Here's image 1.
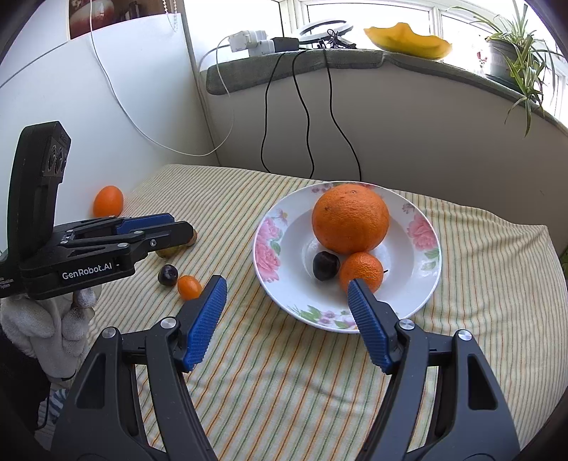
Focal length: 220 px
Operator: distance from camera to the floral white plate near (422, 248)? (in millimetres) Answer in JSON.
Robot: {"result_mm": 177}
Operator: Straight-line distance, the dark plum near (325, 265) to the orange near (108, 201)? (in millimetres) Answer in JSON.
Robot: {"result_mm": 390}
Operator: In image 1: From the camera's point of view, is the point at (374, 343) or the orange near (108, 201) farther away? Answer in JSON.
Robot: {"result": "orange near (108, 201)"}
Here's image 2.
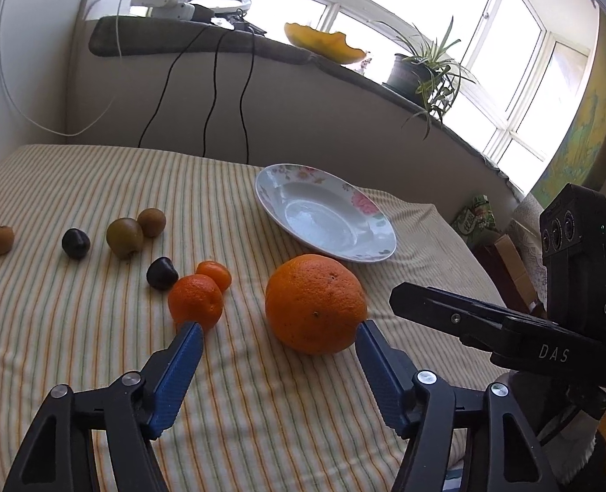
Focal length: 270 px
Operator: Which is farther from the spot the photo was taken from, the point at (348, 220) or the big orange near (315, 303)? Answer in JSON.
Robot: {"result": "point at (348, 220)"}
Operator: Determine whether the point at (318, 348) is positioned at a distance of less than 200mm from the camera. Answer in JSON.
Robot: {"result": true}
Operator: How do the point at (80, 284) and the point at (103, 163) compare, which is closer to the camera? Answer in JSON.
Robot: {"result": "point at (80, 284)"}
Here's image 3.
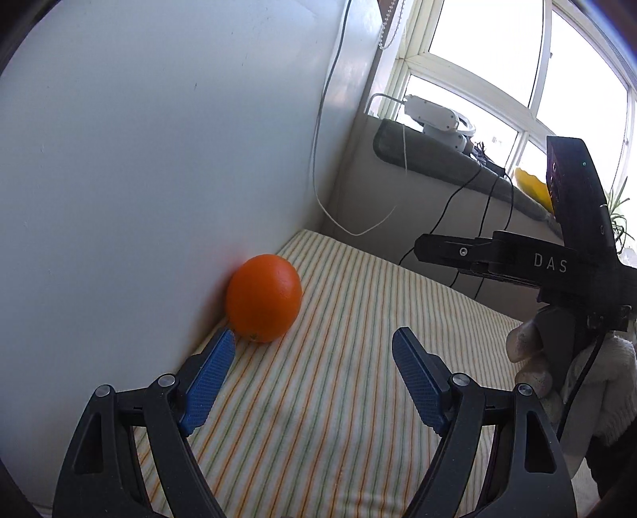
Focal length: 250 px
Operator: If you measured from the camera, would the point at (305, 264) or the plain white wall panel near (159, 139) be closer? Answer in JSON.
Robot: {"result": "plain white wall panel near (159, 139)"}
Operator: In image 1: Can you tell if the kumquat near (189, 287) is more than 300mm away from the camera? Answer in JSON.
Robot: {"result": false}
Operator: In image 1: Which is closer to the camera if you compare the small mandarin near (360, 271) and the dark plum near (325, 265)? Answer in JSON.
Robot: {"result": "small mandarin"}
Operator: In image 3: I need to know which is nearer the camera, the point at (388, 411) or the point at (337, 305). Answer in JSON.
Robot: {"result": "point at (388, 411)"}
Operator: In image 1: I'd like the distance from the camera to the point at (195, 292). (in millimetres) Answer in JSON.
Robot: {"result_mm": 189}
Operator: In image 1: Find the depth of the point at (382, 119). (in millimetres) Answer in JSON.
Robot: {"result_mm": 350}
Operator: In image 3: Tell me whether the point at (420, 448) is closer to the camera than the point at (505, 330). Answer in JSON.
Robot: {"result": true}
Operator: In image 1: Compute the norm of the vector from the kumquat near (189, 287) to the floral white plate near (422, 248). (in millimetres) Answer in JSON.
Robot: {"result_mm": 224}
